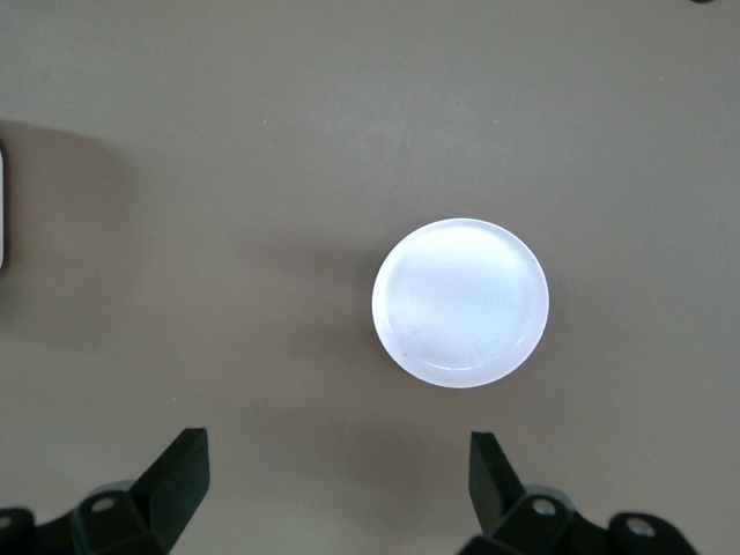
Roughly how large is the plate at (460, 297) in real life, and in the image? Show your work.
Actual size ~ 18.5 cm
Edge pixels: (372, 302), (548, 302)
Size in pixels = 548 - 372 = 176 px
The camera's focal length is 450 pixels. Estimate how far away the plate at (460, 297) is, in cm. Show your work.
Distance from the camera = focal length * actual size / size in pixels = 450 * 18.5 / 176 = 47.3 cm
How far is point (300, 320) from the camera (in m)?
0.514
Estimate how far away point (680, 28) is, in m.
0.421
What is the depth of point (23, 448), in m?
0.587
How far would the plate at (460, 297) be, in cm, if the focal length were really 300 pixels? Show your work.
Distance from the camera = focal length * actual size / size in pixels = 300 * 18.5 / 176 = 31.5 cm
